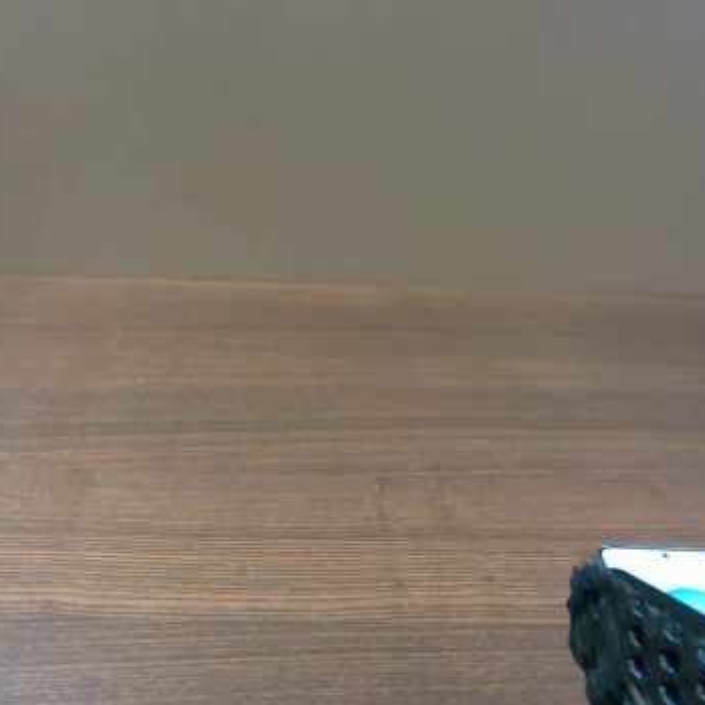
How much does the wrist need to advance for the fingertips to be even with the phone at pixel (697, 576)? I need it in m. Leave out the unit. 0.172
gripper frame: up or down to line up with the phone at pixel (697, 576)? down
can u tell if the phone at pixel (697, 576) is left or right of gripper right
